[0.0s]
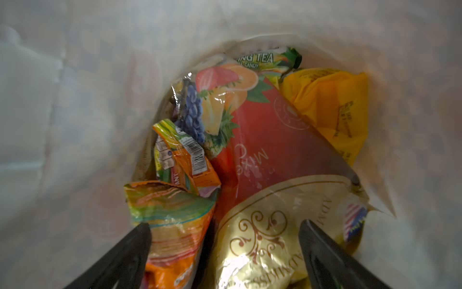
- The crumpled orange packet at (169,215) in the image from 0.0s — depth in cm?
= 10.4
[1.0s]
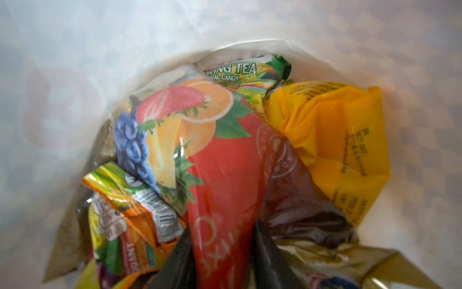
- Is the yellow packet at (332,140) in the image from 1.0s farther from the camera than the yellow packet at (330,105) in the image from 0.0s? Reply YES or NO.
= NO
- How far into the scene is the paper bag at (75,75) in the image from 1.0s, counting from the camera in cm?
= 10.3
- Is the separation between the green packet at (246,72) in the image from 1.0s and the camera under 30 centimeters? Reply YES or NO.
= YES
